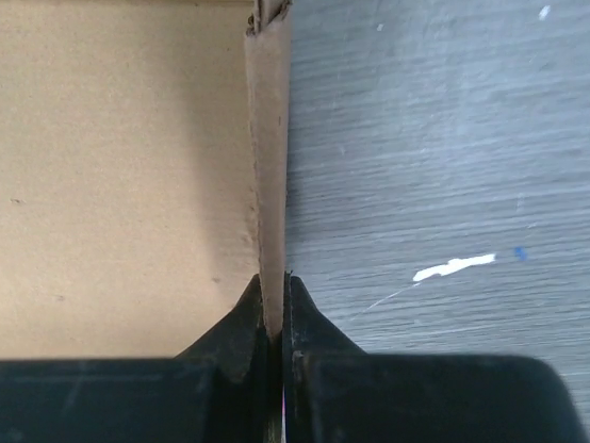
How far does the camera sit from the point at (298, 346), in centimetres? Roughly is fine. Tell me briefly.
Around 8 cm.

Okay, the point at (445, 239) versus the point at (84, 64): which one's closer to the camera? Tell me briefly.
The point at (84, 64), I think.

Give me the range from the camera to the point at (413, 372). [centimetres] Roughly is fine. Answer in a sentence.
That's 3 cm.

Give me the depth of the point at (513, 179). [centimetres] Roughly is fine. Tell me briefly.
Roughly 15 cm.

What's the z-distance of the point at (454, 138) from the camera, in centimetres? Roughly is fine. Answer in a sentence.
Its depth is about 15 cm.

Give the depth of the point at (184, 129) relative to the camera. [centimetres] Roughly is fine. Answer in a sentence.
Its depth is about 14 cm.

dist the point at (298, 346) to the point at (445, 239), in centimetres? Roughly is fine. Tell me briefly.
Approximately 10 cm.

